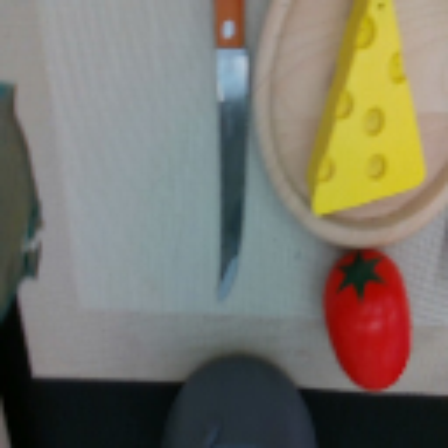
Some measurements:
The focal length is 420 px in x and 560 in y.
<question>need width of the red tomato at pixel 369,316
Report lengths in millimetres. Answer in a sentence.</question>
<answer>The width of the red tomato at pixel 369,316 is 45 millimetres.</answer>
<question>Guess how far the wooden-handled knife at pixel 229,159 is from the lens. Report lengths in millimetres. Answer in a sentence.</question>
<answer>The range from the camera to the wooden-handled knife at pixel 229,159 is 253 millimetres.</answer>
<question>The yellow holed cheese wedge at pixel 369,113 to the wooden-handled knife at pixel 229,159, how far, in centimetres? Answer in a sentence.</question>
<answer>The yellow holed cheese wedge at pixel 369,113 and the wooden-handled knife at pixel 229,159 are 8.0 centimetres apart.</answer>
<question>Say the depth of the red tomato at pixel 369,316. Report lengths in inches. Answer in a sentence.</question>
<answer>The depth of the red tomato at pixel 369,316 is 9.8 inches.</answer>
